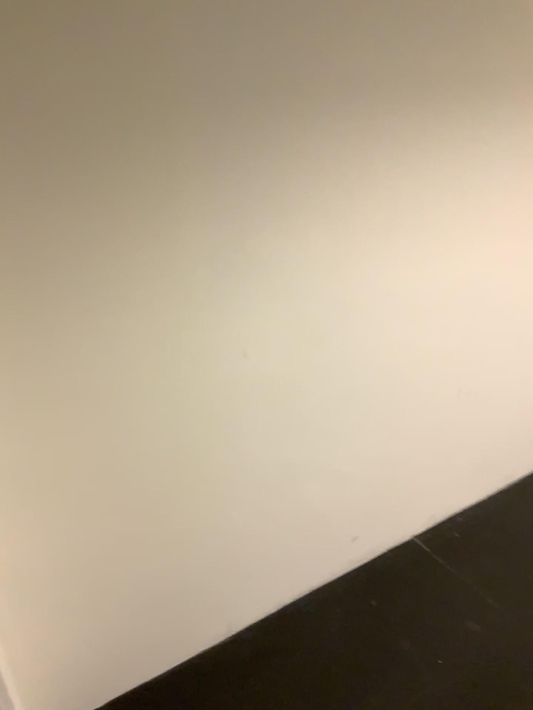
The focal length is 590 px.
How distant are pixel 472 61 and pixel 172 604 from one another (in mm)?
1706

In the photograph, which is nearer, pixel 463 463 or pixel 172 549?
pixel 172 549

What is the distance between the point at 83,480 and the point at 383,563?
1.19 m

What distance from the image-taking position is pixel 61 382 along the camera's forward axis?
1257 millimetres

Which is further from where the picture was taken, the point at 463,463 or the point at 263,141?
the point at 463,463

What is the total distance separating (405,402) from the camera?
1.94 m

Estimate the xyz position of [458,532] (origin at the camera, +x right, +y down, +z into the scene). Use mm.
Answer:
(717, 690, 2199)

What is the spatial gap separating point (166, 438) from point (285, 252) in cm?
55

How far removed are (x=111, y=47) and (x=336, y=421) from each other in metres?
1.16

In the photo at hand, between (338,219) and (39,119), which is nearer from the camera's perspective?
(39,119)

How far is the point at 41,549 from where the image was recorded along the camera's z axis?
1.37 m

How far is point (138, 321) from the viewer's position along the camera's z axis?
1.31 meters

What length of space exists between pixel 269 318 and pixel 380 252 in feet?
1.27

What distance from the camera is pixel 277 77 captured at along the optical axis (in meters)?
1.28

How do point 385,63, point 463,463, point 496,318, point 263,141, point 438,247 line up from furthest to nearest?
point 463,463 > point 496,318 > point 438,247 > point 385,63 > point 263,141

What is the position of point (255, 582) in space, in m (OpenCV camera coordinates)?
(-0.03, 0.74, 1.85)

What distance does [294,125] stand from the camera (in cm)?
135

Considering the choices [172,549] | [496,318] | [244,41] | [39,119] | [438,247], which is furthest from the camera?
[496,318]

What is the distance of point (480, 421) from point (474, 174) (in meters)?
0.95

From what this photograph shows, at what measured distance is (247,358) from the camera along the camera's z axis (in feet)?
4.96

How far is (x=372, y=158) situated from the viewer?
4.95ft

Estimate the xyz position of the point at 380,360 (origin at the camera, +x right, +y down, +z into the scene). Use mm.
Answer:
(351, 41, 1806)

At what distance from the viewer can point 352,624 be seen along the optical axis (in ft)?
6.05
